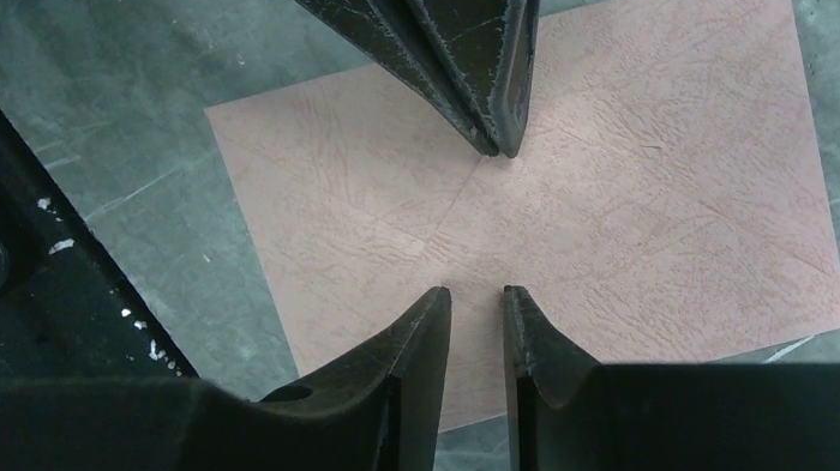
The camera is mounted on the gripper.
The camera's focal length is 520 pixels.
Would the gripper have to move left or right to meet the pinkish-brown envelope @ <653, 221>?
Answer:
right
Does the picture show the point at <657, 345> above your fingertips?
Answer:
no
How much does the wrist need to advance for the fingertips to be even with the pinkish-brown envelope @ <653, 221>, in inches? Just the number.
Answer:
0.7
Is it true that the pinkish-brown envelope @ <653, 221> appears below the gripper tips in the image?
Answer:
no
